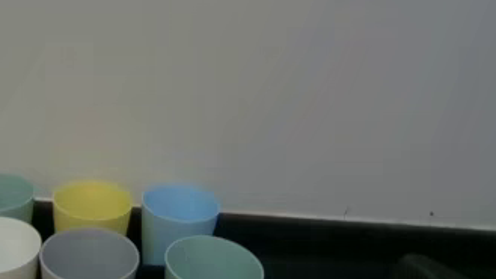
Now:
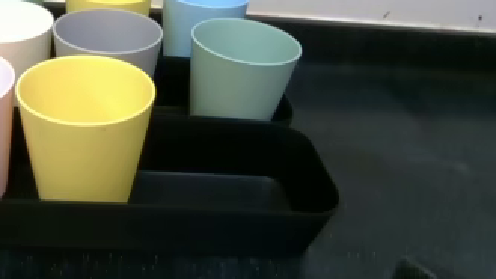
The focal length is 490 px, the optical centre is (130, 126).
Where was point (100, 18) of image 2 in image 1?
[83, 242]
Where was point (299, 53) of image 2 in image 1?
[262, 278]
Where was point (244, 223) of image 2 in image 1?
out of view
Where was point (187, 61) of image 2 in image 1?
[162, 277]
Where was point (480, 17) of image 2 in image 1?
[431, 213]
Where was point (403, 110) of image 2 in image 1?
out of view
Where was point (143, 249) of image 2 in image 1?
out of view
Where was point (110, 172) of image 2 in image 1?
out of view
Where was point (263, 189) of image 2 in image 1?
out of view
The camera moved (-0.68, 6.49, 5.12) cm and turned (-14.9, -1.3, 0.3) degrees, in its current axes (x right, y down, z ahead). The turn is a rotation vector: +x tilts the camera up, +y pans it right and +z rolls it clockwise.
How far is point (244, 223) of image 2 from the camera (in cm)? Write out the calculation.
Match in image 1: out of view, so can't triangulate
Depth by eye ≈ 26.6 cm
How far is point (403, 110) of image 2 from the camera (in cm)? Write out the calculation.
Match in image 1: out of view, so can't triangulate
Depth by eye ≈ 44.5 cm
